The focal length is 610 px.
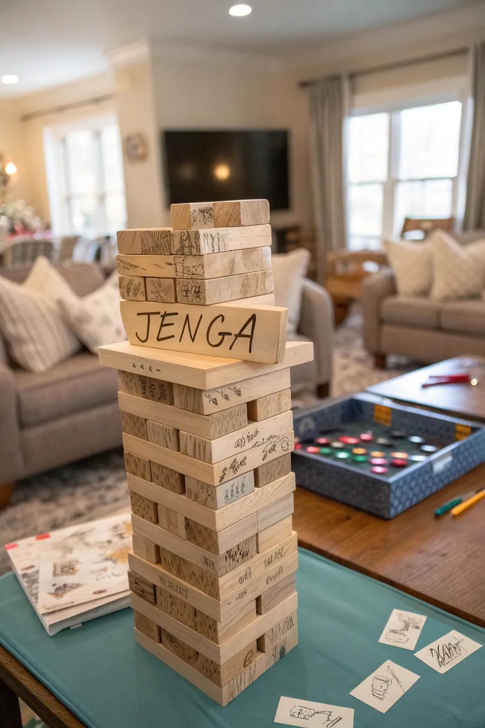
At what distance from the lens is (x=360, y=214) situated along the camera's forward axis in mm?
6414

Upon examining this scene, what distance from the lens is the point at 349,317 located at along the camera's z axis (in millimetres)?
5992

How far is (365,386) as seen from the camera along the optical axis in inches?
151

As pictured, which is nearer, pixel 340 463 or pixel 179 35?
pixel 340 463

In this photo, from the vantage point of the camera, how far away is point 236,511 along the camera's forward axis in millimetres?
798

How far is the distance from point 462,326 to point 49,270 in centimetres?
241

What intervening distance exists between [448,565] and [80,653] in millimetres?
667

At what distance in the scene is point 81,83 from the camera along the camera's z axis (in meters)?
7.36

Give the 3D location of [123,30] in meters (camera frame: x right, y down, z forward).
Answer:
(-1.02, -2.86, 5.21)

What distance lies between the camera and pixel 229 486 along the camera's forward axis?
0.78m

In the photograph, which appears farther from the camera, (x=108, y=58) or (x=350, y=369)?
(x=108, y=58)

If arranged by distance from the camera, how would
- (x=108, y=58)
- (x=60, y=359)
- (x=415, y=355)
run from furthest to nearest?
(x=108, y=58) > (x=415, y=355) > (x=60, y=359)

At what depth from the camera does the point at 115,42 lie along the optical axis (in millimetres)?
5582

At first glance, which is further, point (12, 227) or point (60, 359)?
point (12, 227)

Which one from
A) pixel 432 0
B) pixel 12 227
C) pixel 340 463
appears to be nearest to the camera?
pixel 340 463

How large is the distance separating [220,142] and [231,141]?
0.41ft

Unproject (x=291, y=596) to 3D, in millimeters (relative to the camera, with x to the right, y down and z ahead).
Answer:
(74, 348, 909)

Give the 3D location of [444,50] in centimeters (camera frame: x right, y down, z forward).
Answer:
(176, -274, 529)

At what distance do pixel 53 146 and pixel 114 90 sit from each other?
1.98 meters

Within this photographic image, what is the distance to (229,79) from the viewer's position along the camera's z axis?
624 centimetres

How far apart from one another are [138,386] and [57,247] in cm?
730

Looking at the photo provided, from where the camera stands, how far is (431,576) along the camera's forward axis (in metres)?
1.10

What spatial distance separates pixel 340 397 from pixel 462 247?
272 cm
